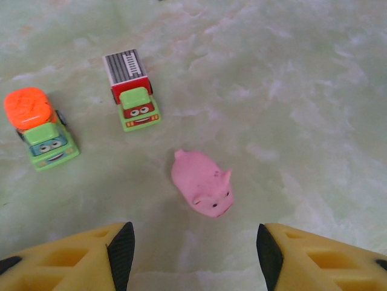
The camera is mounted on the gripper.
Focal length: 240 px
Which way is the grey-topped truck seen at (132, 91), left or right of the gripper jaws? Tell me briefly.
The grey-topped truck seen at (132, 91)? left.
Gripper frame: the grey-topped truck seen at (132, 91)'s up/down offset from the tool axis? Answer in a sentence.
Jog 2.4 cm up.
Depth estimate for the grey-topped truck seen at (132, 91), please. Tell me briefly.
Estimated at 16.7 cm.
